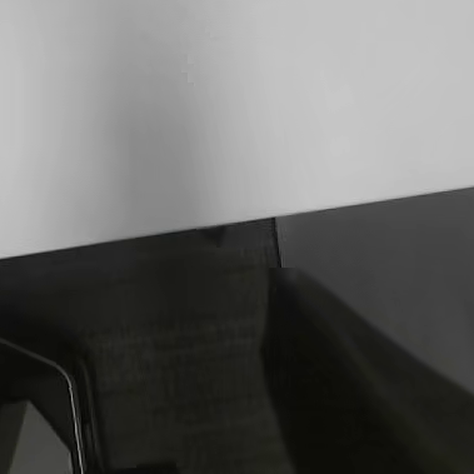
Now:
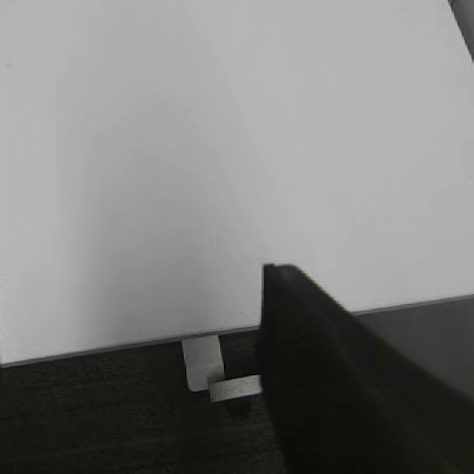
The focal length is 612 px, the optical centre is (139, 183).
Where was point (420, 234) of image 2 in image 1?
[444, 120]
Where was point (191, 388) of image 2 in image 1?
hidden
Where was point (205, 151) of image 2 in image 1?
[203, 13]
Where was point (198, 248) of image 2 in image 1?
[189, 134]
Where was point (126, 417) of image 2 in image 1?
hidden
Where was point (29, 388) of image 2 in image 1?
hidden
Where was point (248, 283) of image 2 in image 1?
[243, 175]
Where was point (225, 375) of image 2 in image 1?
hidden
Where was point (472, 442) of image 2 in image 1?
on the gripper
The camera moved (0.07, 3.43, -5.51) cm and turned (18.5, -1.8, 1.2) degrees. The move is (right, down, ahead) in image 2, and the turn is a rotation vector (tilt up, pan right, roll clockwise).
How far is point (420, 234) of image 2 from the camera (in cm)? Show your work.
In image 1: (444, 120)
Lens distortion: small
Corrected for the turn = (444, 120) rotated by (-18.5, 1.8, -1.2) degrees = (475, 314)
Shift in y = 314 − 234 = 80 px
Pixels from centre = 314 − 183 = 131 px
Depth = (focal length × move down − pixels from centre × move ahead) ÷ shift = (612 × 3.43 − 131 × (-5.51)) ÷ 80 = (2099.16 − (-721.81)) ÷ 80 = 2820.97 ÷ 80 = 35.3 cm
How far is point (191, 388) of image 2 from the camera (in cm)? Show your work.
In image 1: hidden, so can't triangulate
Depth by eye ≈ 97.7 cm
